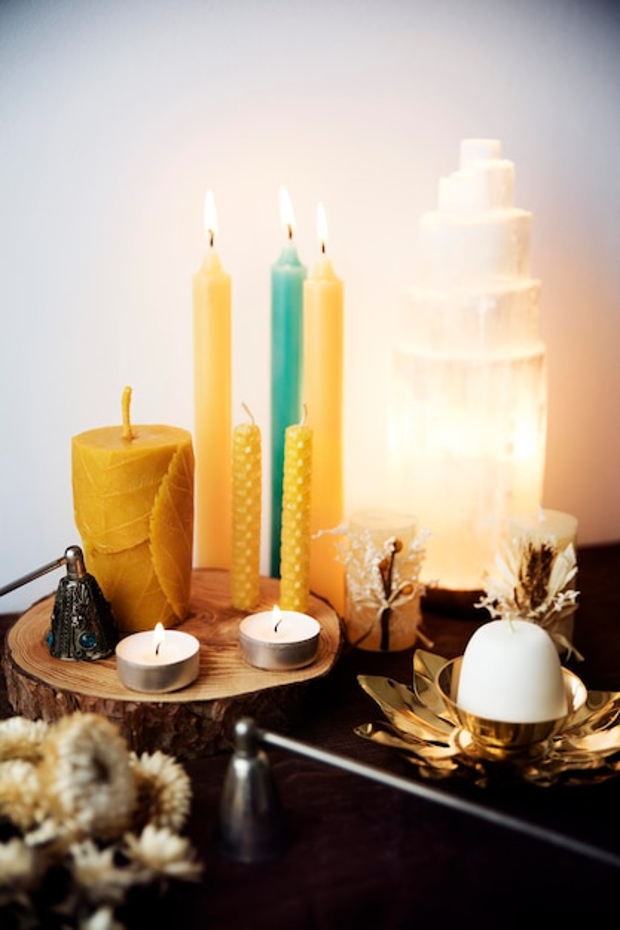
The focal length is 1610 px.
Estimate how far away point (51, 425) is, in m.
0.933
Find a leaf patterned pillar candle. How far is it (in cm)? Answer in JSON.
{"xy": [137, 519], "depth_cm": 81.3}
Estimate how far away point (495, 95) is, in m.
0.969
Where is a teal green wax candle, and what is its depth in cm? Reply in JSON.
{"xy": [283, 373], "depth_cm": 89.5}
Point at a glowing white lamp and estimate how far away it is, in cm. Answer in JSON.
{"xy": [469, 372], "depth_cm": 89.3}
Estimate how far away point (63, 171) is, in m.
0.895
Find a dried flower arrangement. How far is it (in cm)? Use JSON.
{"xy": [534, 586], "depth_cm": 83.1}
